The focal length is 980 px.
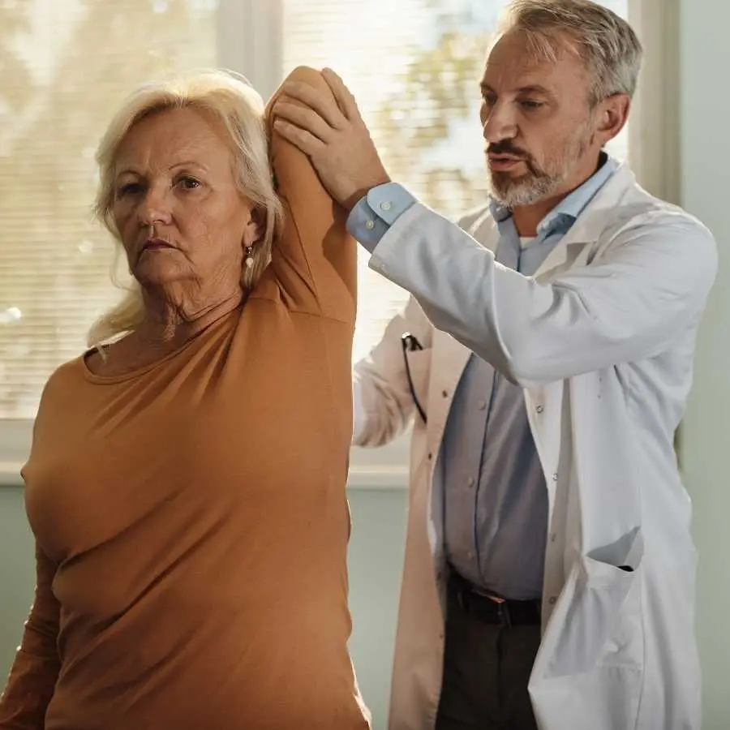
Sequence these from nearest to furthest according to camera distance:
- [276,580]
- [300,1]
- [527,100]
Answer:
[276,580] < [527,100] < [300,1]

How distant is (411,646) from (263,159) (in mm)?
949

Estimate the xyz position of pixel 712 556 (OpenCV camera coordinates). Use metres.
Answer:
(0.73, 0.40, 2.04)

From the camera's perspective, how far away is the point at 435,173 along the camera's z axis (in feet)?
7.27

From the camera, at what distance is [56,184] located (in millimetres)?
2396

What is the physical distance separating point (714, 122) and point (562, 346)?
92 cm

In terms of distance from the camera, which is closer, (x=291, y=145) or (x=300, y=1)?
(x=291, y=145)

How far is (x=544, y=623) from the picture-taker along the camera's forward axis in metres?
1.54

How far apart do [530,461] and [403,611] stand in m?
0.37

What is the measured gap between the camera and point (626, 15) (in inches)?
84.7

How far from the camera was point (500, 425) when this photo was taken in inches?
65.5

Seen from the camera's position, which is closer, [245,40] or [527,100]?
[527,100]

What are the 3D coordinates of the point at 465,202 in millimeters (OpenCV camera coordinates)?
(227, -369, 2217)

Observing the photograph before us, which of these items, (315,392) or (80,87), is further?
(80,87)

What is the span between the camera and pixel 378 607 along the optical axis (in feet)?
7.14

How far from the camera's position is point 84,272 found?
2.41 m

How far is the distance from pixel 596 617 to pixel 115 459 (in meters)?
0.77

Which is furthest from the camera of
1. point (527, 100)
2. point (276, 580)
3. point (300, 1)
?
point (300, 1)

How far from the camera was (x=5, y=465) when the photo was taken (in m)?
2.34

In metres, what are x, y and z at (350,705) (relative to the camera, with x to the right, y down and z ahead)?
(-0.02, 0.40, 1.14)

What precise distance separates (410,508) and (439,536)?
0.10 m

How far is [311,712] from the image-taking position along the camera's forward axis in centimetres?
110

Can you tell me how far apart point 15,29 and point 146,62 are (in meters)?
0.35
